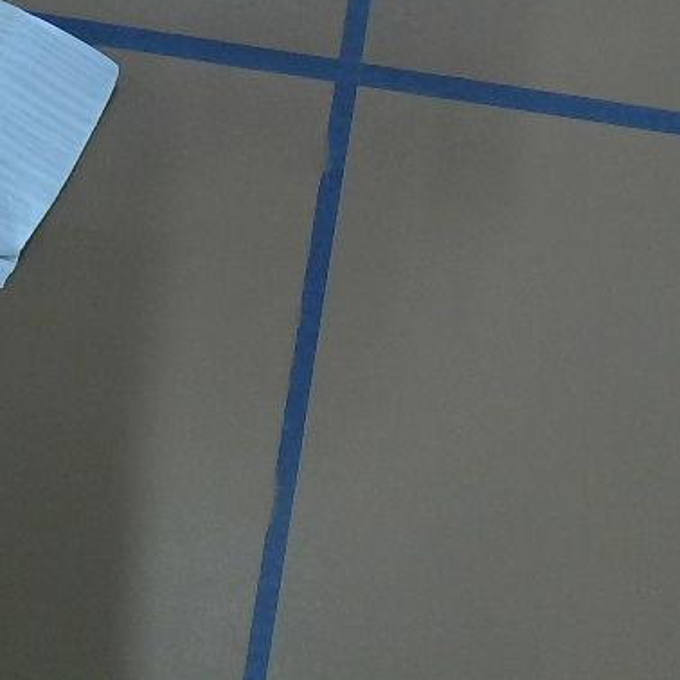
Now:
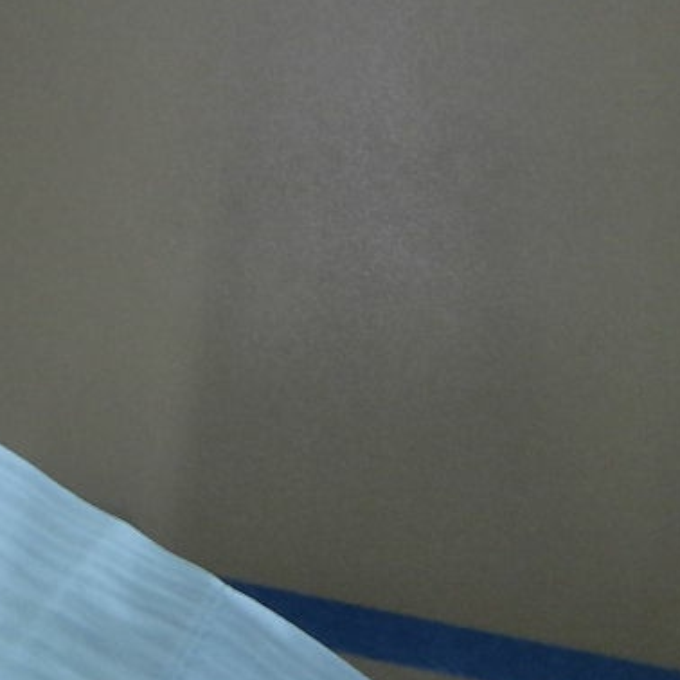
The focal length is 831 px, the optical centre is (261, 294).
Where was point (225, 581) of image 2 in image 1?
[26, 11]
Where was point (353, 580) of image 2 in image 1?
[89, 7]
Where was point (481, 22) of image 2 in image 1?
out of view
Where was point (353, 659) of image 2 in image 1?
[89, 43]
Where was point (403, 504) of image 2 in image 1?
out of view
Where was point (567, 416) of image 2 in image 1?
out of view
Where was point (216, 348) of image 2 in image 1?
out of view
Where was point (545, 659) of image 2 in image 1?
[182, 39]
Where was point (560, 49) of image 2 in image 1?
out of view
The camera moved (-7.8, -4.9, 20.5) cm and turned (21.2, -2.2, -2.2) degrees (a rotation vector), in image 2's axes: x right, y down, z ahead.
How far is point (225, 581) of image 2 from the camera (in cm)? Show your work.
Match in image 1: (26, 11)
Lens distortion: small
Corrected for the turn = (26, 11) rotated by (-21.2, 2.2, 2.2) degrees = (77, 322)
Shift in y = 322 − 581 = -259 px
Pixels from centre = 322 − 294 = 28 px
Depth = (focal length × move down − pixels from centre × move ahead) / shift = (831 × (-4.9) − 28 × 20.5) / (-259) = (-4071.9 − 574) / (-259) = -4645.9 / (-259) = 17.9 cm
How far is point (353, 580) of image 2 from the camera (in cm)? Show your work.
Match in image 1: (89, 7)
Lens distortion: small
Corrected for the turn = (89, 7) rotated by (-21.2, 2.2, 2.2) degrees = (136, 321)
Shift in y = 321 − 580 = -259 px
Pixels from centre = 321 − 294 = 27 px
Depth = (focal length × move down − pixels from centre × move ahead) / shift = (831 × (-4.9) − 27 × 20.5) / (-259) = (-4071.9 − 553.5) / (-259) = -4625.4 / (-259) = 17.9 cm
